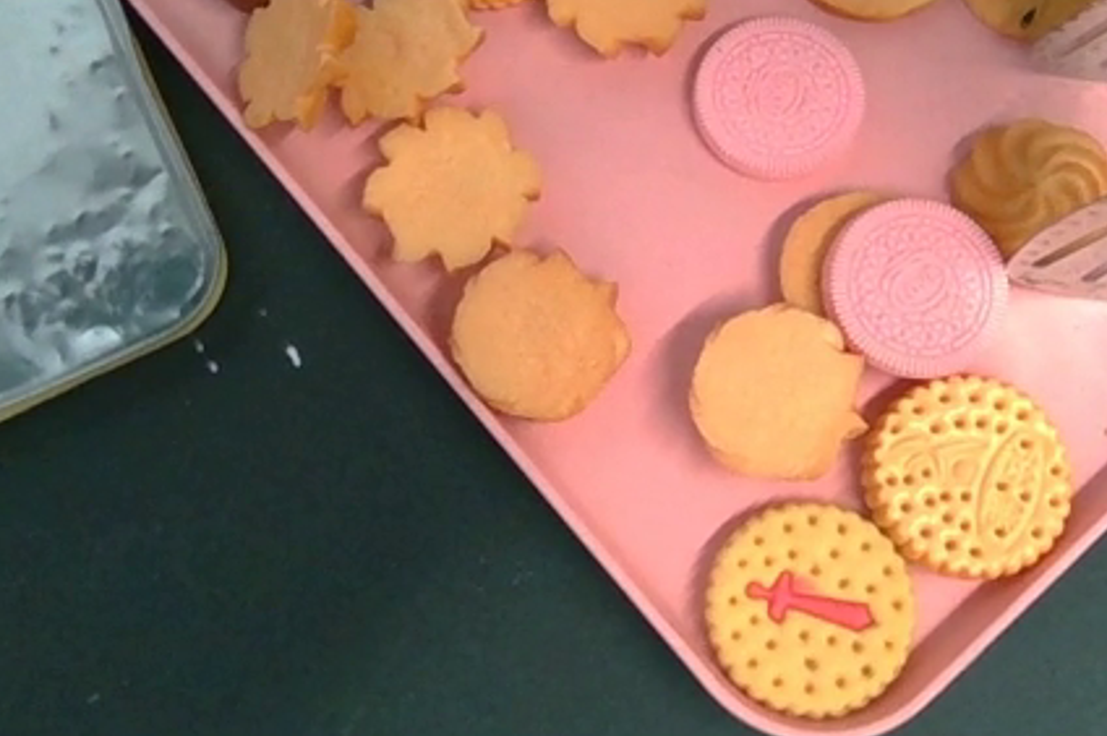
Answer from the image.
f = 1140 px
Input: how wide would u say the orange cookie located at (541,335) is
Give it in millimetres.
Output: 41 mm
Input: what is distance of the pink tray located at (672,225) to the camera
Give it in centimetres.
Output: 28.9 cm
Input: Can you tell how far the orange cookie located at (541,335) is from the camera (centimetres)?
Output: 26.8 cm
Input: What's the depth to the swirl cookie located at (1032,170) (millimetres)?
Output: 282 mm
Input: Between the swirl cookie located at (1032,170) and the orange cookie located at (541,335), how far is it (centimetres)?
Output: 12.8 cm
